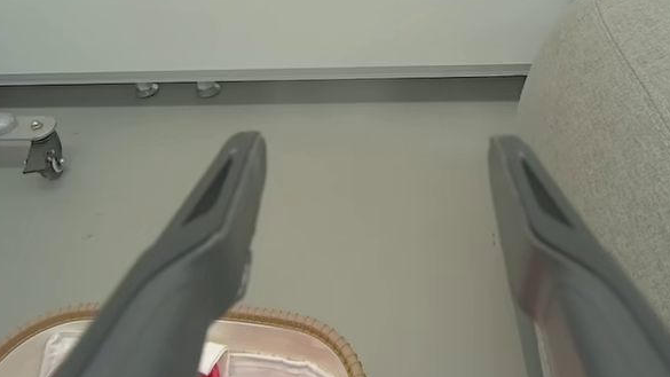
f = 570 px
Q: Checking: how far is the spot at pixel (x=285, y=251) from my camera right now (mm)? Roughly is fine. Leave out the unit.
A: 710
Q: Can you measure the basket at (x=300, y=322) to the spot at pixel (x=95, y=152) (mm)? Roughly is fine. Leave out the unit.
A: 585
Q: Say how far the spot at pixel (x=294, y=243) is from the spot at pixel (x=370, y=264). Measure in mm. Roughly is fine. Leave out the unit.
A: 102
